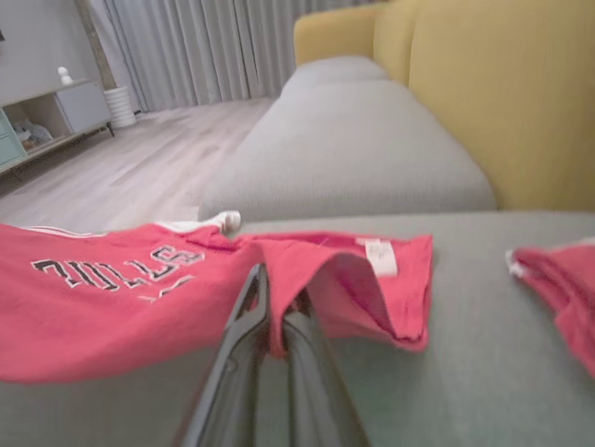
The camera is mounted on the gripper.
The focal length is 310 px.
Prompt: Between the surface at column 83, row 218 and the surface at column 385, row 192, what's the distance? Round it.
Response: roughly 1.4 meters

Prompt: Which of the surface at column 66, row 23 and the surface at column 308, row 78 is at the front, depth-wise?
Response: The nearer one is the surface at column 308, row 78.

Prompt: Need depth of the surface at column 85, row 161 from the camera. Round it.
Response: Roughly 2.2 meters.

Prompt: Please report the distance between the lens and the surface at column 385, row 192. Round it.
Response: I'd estimate 0.5 meters.

Prompt: Looking at this photo, what's the depth of the surface at column 83, row 218? Round it.
Response: Close to 1.3 meters.

Prompt: Which object lies further away from the lens, the surface at column 188, row 111 or the surface at column 535, row 256?
Response: The surface at column 188, row 111 is further away.

